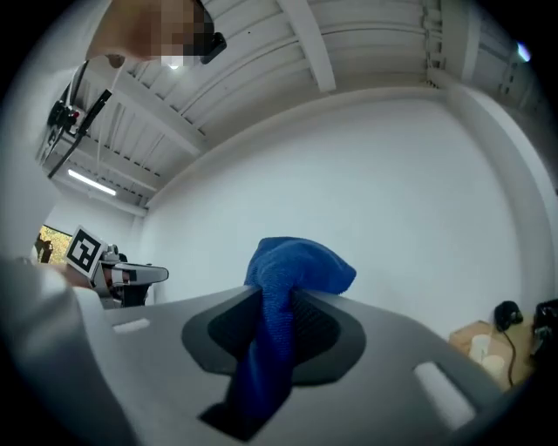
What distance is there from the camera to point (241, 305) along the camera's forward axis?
0.075m

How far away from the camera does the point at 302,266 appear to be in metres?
0.107

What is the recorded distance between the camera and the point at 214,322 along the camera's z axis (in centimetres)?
5.2

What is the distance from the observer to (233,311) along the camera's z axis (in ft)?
0.220

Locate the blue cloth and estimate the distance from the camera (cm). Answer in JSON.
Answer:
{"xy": [279, 305], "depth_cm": 9.6}

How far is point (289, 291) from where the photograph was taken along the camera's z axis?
9.8 centimetres

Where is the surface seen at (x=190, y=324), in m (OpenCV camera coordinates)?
(-0.039, 0.045, 0.042)

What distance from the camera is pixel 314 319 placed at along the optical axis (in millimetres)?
71

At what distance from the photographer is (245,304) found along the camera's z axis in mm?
80

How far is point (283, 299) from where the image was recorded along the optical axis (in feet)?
0.318

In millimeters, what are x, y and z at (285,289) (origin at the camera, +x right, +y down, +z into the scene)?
(5, 55, 99)
